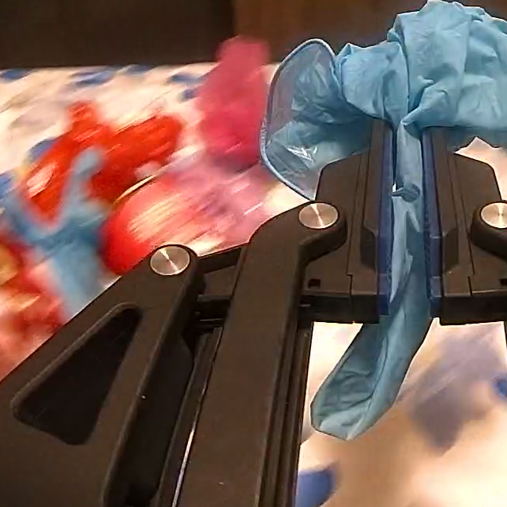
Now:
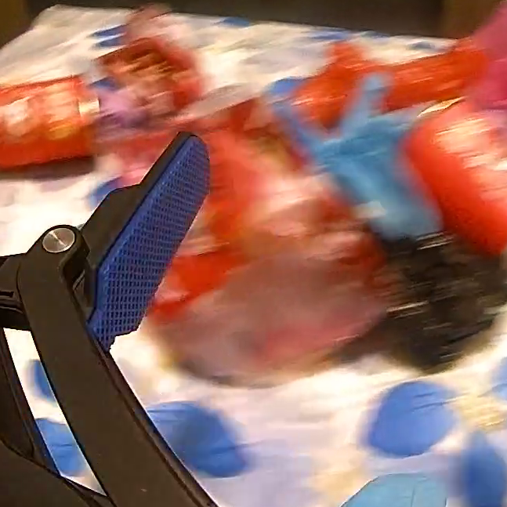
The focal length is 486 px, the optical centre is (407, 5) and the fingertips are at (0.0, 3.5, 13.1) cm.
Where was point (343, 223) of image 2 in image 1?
[38, 328]
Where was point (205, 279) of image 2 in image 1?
out of view
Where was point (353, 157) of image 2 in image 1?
[63, 248]
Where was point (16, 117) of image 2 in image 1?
out of view
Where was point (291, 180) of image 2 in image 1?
out of view
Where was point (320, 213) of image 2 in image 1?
[18, 322]
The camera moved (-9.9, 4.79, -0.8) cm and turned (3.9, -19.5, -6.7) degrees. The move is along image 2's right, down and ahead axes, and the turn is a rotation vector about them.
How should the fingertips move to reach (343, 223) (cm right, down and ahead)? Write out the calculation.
Same point in image 1: (38, 328)
Lens distortion: too large to triangulate
Depth by eye ≈ 17.4 cm
Right of the camera ≈ -2.5 cm
Down from the camera ≈ 8.5 cm
Offset = (right, down, depth) - fingertips = (-2.5, 8.5, 17.4) - (0.0, 3.5, 13.1) = (-2.5, 5.0, 4.3) cm
Would closing now pinch that exact spot? no
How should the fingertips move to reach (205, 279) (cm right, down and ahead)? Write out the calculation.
Same point in image 1: out of view, so can't triangulate
Depth by eye ≈ 15.2 cm
Right of the camera ≈ -7.7 cm
Down from the camera ≈ 10.5 cm
Offset = (right, down, depth) - fingertips = (-7.7, 10.5, 15.2) - (0.0, 3.5, 13.1) = (-7.7, 7.0, 2.1) cm
Would closing now pinch that exact spot? no
